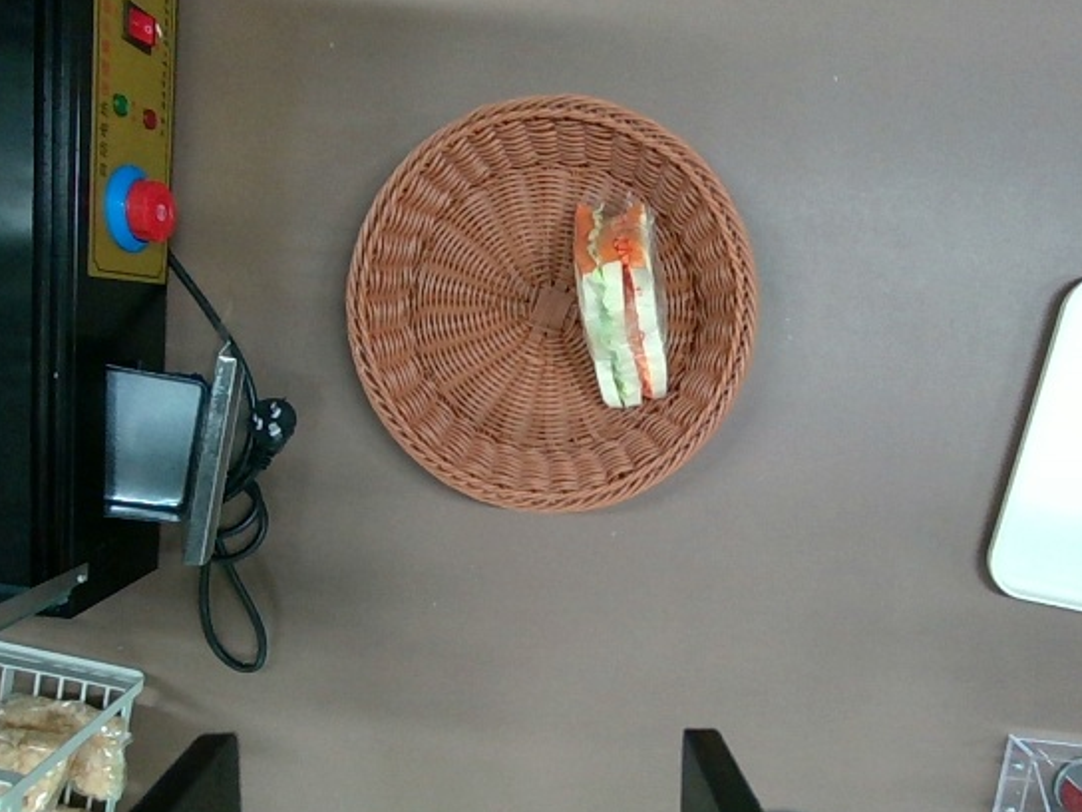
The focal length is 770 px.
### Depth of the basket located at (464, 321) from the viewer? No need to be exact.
Its depth is about 59 cm.

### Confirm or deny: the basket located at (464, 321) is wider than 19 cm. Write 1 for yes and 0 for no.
1

